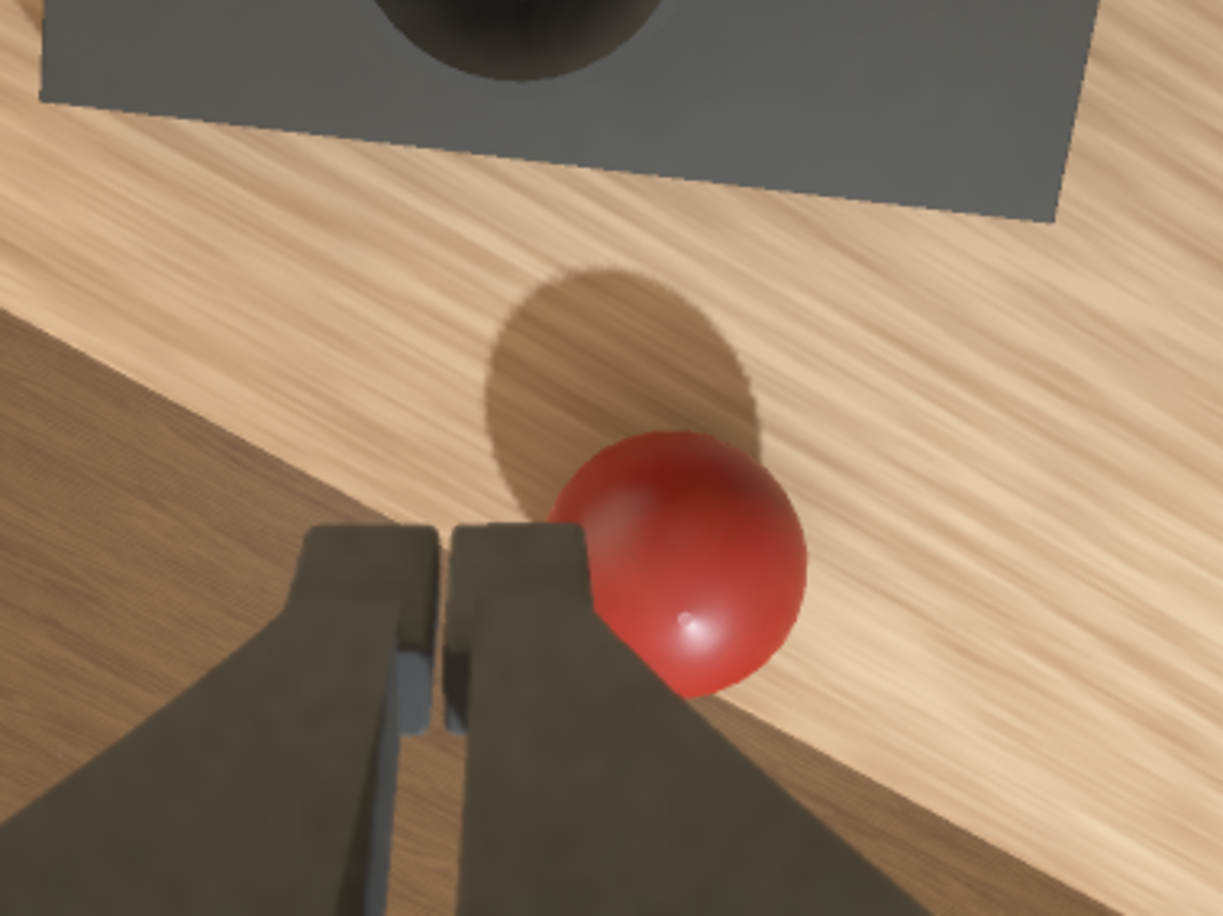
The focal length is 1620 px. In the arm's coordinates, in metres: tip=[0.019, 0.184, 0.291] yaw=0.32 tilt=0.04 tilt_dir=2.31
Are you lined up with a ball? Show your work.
Ball: pixel (688, 556)
Where the gripper would land: (502, 141)
Gap right in the image ≈ 0.043 m
Gap up in the image ≈ -0.092 m
Image right, in the arm's axes = (cos(yaw), sin(yaw)) = (cos(0.32), sin(0.32)) = (0.949, 0.315)
Image up, in the arm's axes = (-sin(yaw), cos(yaw)) = (-0.315, 0.949)
Move = gap right × image right + gap up × image up = 0.043 × (0.949, 0.315) + (-0.092) × (-0.315, 0.949) = (0.070, -0.074) m
New position = tip + move = (0.019, 0.184) + (0.070, -0.074) = (0.089, 0.110) m
Length of the move = √(0.070² + (-0.074)²) = 0.102 m
Lined up (within 0.02 m)? 0.102 ≥ 0.02, so no
